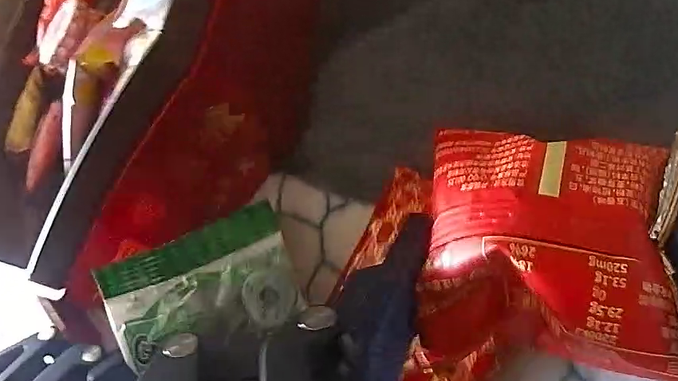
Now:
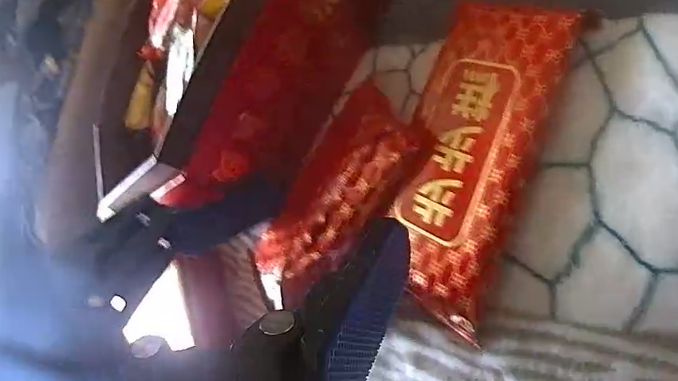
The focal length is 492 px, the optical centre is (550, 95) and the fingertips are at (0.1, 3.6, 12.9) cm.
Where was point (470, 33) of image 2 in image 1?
[404, 211]
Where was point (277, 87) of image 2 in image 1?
[167, 213]
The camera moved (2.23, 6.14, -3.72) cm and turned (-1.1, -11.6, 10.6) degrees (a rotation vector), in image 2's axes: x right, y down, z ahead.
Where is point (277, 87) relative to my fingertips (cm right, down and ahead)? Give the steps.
Same point in image 1: (167, 213)
Lens distortion: too large to triangulate
Depth ≈ 18.6 cm
Right of the camera ≈ -11.6 cm
Down from the camera ≈ -0.3 cm
From the fingertips = (right, down, depth) - fingertips = (-11.6, -0.3, 18.6) - (0.1, 3.6, 12.9) = (-11.7, -3.9, 5.7) cm
If I closed now, would that point be between the fingertips? no
